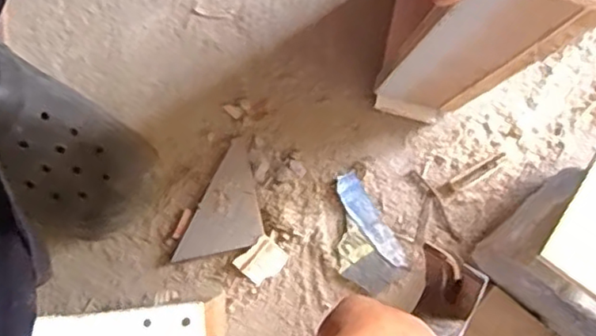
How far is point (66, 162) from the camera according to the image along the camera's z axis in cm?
52.0

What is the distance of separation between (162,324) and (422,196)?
302 mm

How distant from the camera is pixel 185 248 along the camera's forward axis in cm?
56.8

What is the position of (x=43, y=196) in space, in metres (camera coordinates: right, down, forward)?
(-0.211, 0.024, 0.520)

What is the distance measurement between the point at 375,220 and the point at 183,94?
8.47 inches

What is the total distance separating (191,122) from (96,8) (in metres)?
0.15

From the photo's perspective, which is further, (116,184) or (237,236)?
(237,236)

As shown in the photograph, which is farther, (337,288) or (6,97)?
(337,288)

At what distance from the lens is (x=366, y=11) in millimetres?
610

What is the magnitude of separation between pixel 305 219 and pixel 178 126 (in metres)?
0.15

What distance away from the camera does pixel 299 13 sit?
0.61 metres

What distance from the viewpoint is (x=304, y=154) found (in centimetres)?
59.1

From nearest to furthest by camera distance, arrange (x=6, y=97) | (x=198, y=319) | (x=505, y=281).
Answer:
(x=198, y=319) → (x=6, y=97) → (x=505, y=281)

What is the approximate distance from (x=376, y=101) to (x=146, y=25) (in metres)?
0.23

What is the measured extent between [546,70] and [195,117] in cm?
33.6

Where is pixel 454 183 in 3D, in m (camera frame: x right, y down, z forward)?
(0.144, 0.013, 0.590)

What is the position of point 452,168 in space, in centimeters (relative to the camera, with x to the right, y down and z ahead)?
(14.2, 0.0, 59.2)

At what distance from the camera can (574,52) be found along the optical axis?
609 mm

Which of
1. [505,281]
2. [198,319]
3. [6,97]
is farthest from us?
[505,281]

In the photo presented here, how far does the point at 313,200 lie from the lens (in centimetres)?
58.5

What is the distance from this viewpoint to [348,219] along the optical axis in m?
0.58

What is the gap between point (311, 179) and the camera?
588 mm

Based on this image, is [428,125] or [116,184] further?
[428,125]
